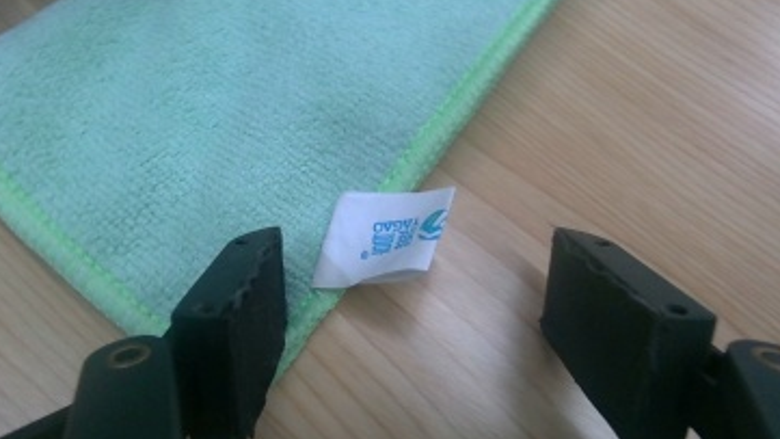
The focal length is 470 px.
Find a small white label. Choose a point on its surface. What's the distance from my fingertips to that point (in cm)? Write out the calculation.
Where the fingertips would meet: at (412, 262), depth ~ 11.2 cm
Small white label: at (387, 225), depth ~ 9.5 cm
Ahead = object depth - fingertip depth = 9.5 - 11.2 = -1.7 cm
Right of the fingertips ~ -0.6 cm
Down from the fingertips ~ -0.8 cm
Distance = sqrt(ahead**2 + right**2 + down**2) = sqrt((-1.7)**2 + (-0.6)**2 + (-0.8)**2) = 2.0 cm
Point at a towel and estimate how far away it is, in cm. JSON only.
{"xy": [167, 122], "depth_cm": 11.4}
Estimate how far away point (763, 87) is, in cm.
13.1
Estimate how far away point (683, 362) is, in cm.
6.4
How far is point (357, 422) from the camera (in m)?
0.101
